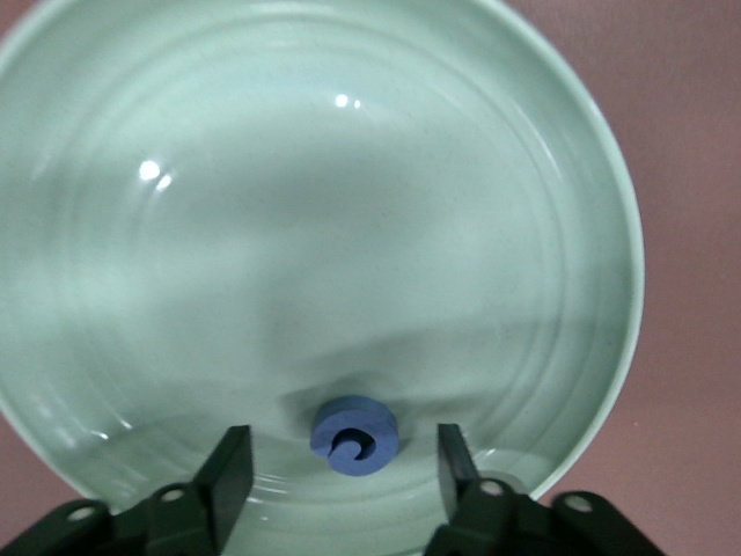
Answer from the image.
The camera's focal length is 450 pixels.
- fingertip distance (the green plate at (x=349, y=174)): 3.8 in
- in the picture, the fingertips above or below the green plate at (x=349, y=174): below
